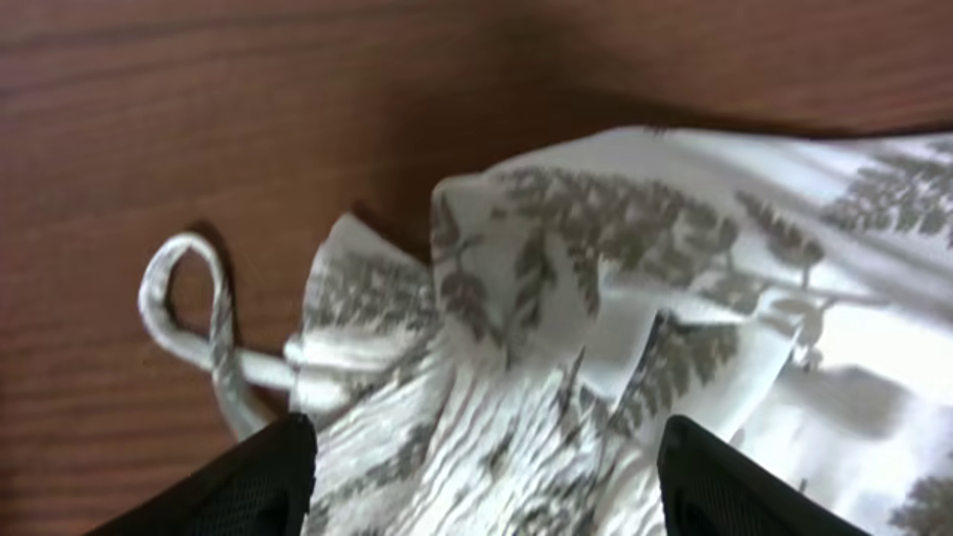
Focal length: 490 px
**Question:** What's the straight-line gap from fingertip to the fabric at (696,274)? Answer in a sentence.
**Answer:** The fingertips are 3.5in from the fabric.

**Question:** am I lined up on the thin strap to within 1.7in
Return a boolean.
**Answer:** false

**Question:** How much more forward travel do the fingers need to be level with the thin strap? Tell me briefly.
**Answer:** Looks like 3.2in.

